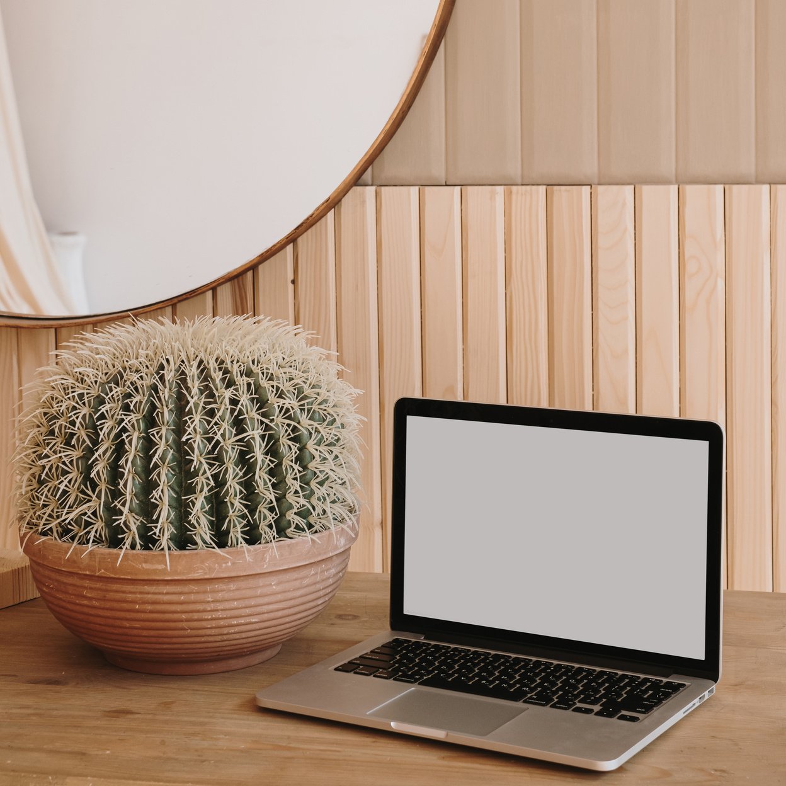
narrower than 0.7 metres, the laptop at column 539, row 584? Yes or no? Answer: yes
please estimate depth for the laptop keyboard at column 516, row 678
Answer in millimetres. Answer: 1172 millimetres
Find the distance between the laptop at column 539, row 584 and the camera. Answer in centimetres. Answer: 124.1 centimetres
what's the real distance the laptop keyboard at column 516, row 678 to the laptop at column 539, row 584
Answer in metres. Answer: 0.101 metres
